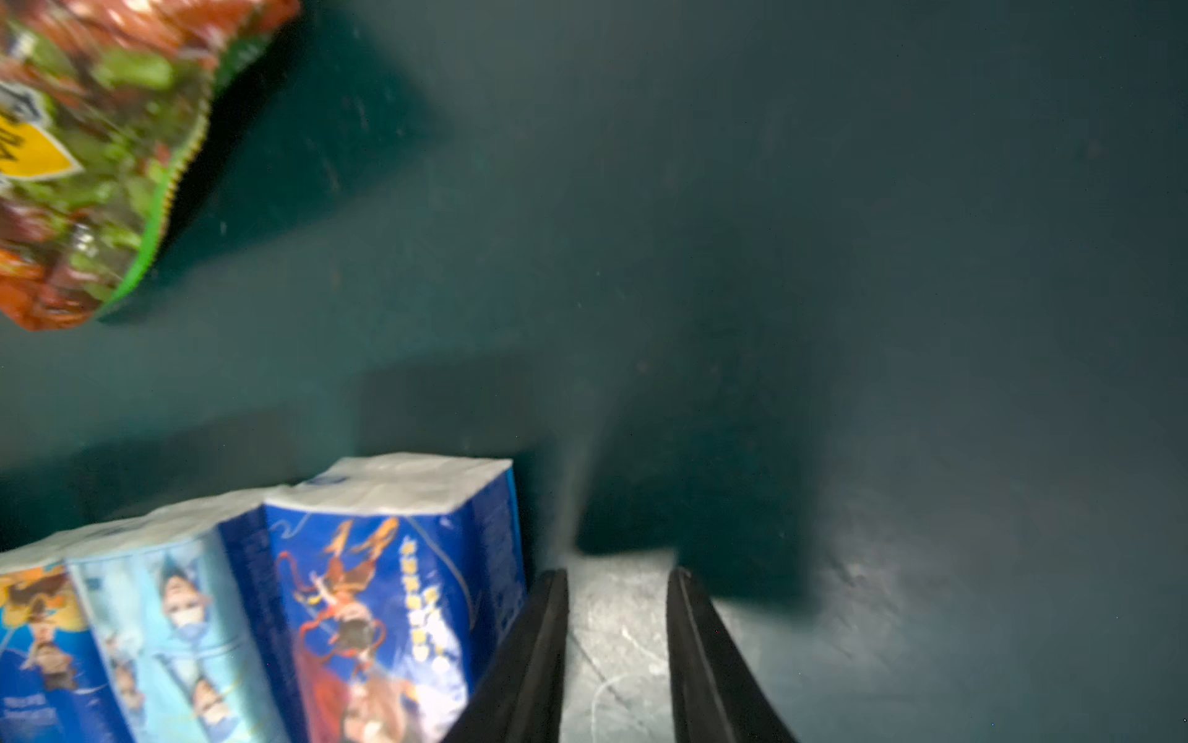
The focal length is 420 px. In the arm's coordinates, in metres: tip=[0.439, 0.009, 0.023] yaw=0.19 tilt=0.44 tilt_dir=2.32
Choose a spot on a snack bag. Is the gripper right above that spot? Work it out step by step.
Snack bag: pixel (113, 70)
Going straight down, the gripper lands at: (610, 581)
Offset right in the image ≈ -0.096 m
Offset up in the image ≈ 0.106 m
Image right, in the arm's axes = (cos(yaw), sin(yaw)) = (cos(0.19), sin(0.19)) = (0.982, 0.189)
Image up, in the arm's axes = (-sin(yaw), cos(yaw)) = (-0.189, 0.982)
Move = offset right × image right + offset up × image up = -0.096 × (0.982, 0.189) + 0.106 × (-0.189, 0.982) = (-0.114, 0.086) m
New position = tip + move = (0.439, 0.009) + (-0.114, 0.086) = (0.325, 0.095) m
Length of the move = √((-0.114)² + 0.086²) = 0.143 m
Lined up (within 0.02 m)? 0.143 ≥ 0.02, so no
